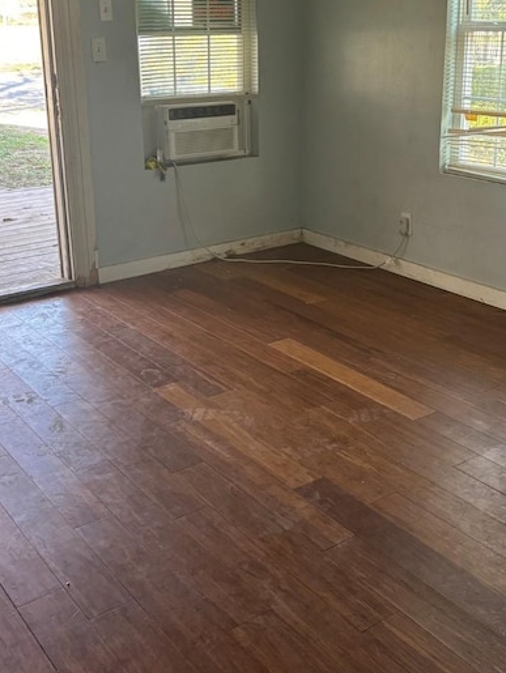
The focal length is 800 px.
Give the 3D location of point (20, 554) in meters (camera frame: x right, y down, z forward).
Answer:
(-0.63, 0.58, 2.28)

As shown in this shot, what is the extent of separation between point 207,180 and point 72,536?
269 cm

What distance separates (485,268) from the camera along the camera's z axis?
13.0 ft

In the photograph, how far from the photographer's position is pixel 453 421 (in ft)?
9.47

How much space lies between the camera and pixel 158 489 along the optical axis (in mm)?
2537

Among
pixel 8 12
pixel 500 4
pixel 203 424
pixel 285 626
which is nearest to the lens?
pixel 285 626

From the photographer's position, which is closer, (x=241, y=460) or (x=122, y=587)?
(x=122, y=587)

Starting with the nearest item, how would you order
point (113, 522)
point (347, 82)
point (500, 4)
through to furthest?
1. point (113, 522)
2. point (500, 4)
3. point (347, 82)

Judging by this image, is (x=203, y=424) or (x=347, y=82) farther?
(x=347, y=82)

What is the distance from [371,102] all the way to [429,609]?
3.04 metres

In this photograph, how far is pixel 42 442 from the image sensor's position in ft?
9.29

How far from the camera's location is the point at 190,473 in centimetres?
261

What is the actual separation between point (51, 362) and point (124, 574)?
57.1 inches

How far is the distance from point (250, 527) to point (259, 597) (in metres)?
0.29

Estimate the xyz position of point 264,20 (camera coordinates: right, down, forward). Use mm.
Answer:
(65, -1838, 4461)

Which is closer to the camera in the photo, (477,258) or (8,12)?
(477,258)

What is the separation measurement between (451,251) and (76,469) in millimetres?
2339

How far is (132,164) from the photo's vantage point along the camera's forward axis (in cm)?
427

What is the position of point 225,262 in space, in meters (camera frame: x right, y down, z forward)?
(-0.16, -0.45, 4.74)

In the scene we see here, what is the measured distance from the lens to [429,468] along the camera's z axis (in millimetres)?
2602

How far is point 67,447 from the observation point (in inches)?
110

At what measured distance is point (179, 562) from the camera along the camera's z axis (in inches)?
87.2

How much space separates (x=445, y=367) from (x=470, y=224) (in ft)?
3.30
